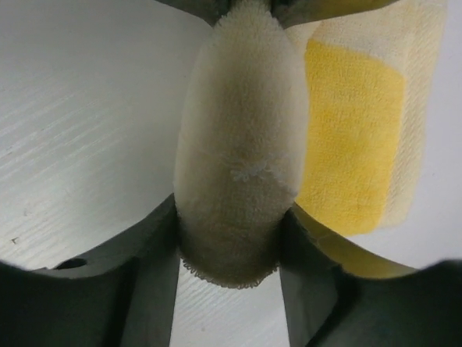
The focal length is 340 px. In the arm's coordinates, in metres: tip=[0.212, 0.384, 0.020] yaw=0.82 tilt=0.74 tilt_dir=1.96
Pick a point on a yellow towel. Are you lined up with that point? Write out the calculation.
Yellow towel: at (372, 49)
Going straight down, the gripper lands at: (228, 198)
Gap right in the picture ≈ 0.078 m
Gap up in the picture ≈ 0.066 m
Picture right, in the arm's axes = (cos(yaw), sin(yaw)) = (cos(0.82), sin(0.82)) = (0.682, 0.731)
Picture up, in the arm's axes = (-sin(yaw), cos(yaw)) = (-0.731, 0.682)
Move = gap right × picture right + gap up × picture up = 0.078 × (0.682, 0.731) + 0.066 × (-0.731, 0.682) = (0.005, 0.102) m
Target = tip + move = (0.212, 0.384) + (0.005, 0.102) = (0.217, 0.486) m
Length of the move = √(0.005² + 0.102²) = 0.102 m
Lined up (within 0.02 m)? 0.102 ≥ 0.02, so no
